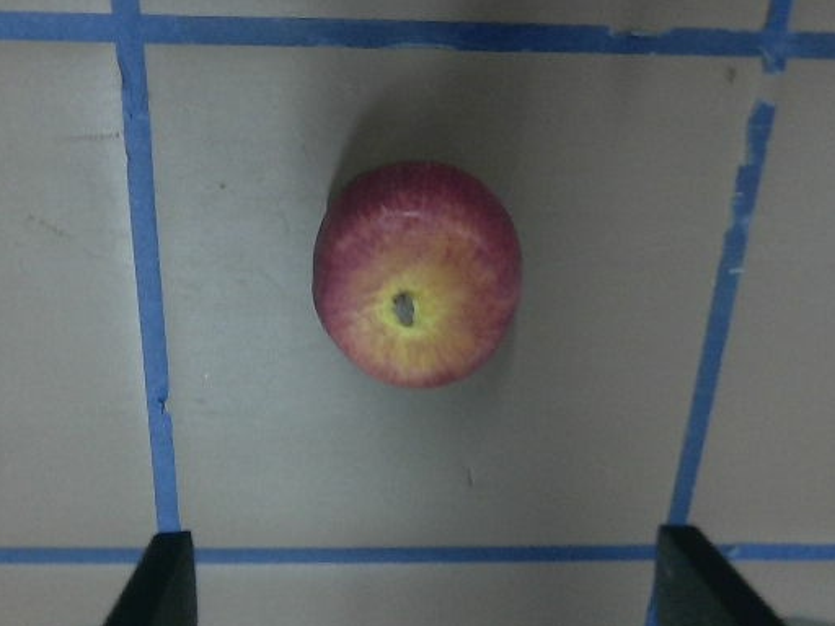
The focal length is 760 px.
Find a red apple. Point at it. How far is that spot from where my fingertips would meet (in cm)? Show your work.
Where the fingertips would meet: at (420, 544), depth ≈ 16.0 cm
Red apple: at (416, 253), depth ≈ 24.3 cm
Forward = object depth - fingertip depth = 24.3 - 16.0 = 8.3 cm
Right of the fingertips ≈ 0.5 cm
Down from the fingertips ≈ -6.4 cm
Total distance = sqrt(forward^2 + right^2 + down^2) = sqrt(8.3^2 + 0.5^2 + (-6.4)^2) = 10.5 cm
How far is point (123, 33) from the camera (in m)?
0.27
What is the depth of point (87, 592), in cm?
36.6
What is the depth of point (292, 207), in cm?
29.6
